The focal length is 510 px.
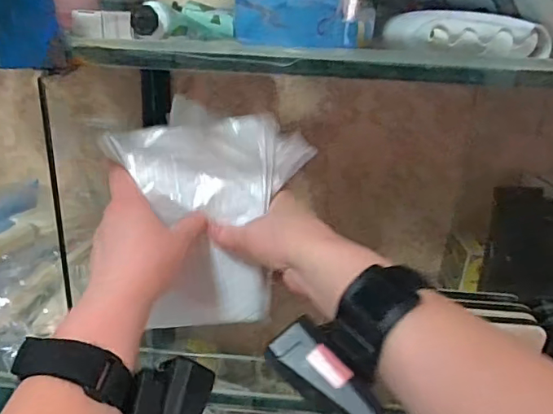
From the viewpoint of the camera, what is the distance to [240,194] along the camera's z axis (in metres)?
0.413

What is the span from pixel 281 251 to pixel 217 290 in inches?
4.45

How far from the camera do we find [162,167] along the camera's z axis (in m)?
0.404

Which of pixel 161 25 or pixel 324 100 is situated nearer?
pixel 161 25

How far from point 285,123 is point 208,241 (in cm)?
20.6

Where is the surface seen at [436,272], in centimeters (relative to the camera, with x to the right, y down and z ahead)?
(19.3, 8.1, 62.0)

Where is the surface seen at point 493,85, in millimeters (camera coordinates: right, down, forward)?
(225, -124, 551)

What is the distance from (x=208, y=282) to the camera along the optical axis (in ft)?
1.383

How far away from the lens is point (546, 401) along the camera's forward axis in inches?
8.95

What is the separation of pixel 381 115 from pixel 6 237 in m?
0.400

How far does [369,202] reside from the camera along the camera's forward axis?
0.613 m

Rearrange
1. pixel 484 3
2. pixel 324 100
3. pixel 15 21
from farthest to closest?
pixel 324 100
pixel 484 3
pixel 15 21

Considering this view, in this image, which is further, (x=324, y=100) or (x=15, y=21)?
(x=324, y=100)

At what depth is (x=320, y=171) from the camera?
0.596 metres

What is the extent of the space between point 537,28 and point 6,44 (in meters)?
0.313

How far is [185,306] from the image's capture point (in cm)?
42.3

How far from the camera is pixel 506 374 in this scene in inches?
9.48

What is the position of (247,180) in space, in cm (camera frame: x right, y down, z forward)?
(-2.4, -2.0, 41.2)

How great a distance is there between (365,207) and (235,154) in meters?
0.252

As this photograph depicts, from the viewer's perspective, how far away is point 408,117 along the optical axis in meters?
0.575

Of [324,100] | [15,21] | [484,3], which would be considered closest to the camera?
[15,21]

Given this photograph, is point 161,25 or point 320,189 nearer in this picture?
point 161,25

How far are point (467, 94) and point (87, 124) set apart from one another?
0.411 metres
